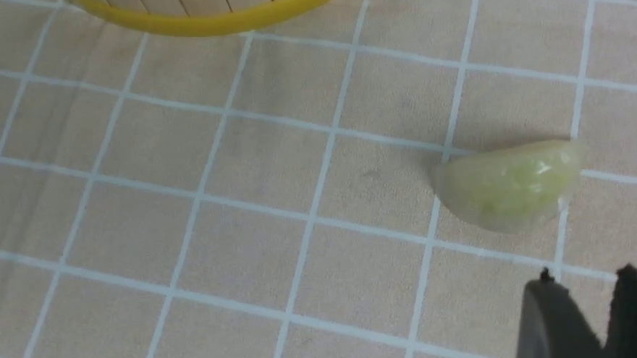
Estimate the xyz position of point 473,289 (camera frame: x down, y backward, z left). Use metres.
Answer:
(0.042, -0.252, -0.059)

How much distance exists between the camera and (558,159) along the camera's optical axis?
0.24 meters

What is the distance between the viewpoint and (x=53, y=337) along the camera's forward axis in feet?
0.87

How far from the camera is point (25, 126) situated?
29.9 centimetres

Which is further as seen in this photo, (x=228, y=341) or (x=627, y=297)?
(x=228, y=341)

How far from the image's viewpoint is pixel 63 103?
0.988 feet

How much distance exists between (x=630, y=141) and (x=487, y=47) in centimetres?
7.0

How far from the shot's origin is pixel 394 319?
0.25 m

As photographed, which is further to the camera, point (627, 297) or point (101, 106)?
point (101, 106)

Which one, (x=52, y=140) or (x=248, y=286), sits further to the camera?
(x=52, y=140)

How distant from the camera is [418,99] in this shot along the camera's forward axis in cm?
28.1

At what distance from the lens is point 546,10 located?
28.8 centimetres

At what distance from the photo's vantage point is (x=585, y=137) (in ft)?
0.88

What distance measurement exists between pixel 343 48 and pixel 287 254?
9.7 centimetres

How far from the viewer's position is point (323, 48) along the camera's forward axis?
29.5cm

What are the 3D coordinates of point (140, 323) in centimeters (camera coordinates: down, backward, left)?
(5.7, -26.3, 7.1)

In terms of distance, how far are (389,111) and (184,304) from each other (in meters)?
0.12

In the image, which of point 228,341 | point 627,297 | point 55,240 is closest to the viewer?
point 627,297

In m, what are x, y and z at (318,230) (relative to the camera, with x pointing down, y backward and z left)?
(0.021, -0.267, 0.000)

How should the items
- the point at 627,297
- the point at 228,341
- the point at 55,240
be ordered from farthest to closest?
the point at 55,240 → the point at 228,341 → the point at 627,297

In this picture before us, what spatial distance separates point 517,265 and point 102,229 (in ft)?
0.56
